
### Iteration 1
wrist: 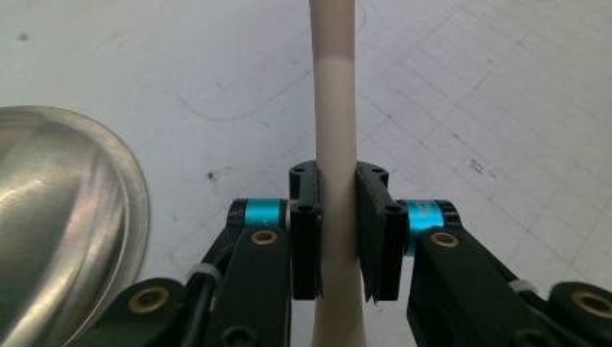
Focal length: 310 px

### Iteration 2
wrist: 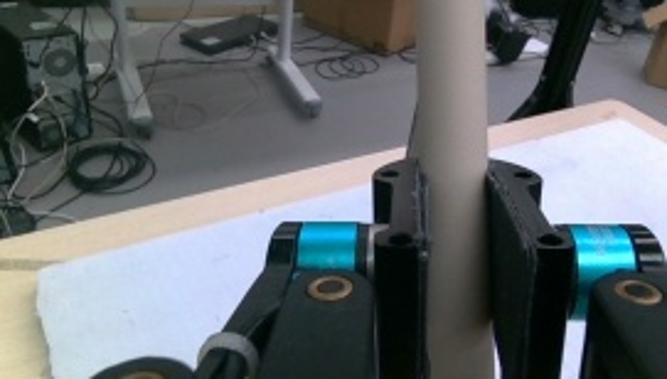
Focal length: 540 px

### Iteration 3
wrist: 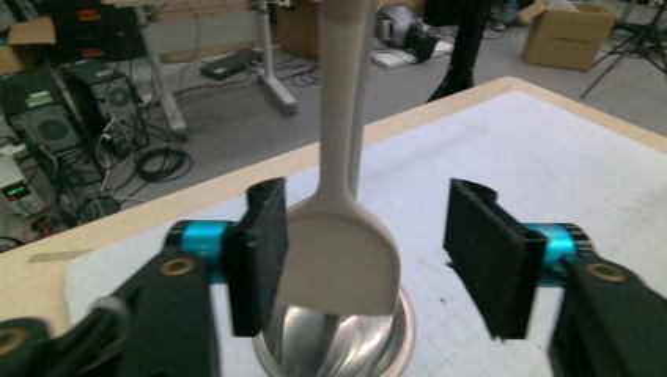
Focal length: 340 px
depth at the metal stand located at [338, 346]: 28.9 centimetres
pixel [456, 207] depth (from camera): 10.4 centimetres
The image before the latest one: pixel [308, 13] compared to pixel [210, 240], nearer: pixel [210, 240]
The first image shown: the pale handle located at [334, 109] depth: 9.1 centimetres
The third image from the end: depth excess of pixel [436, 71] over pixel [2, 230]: 6.4 centimetres
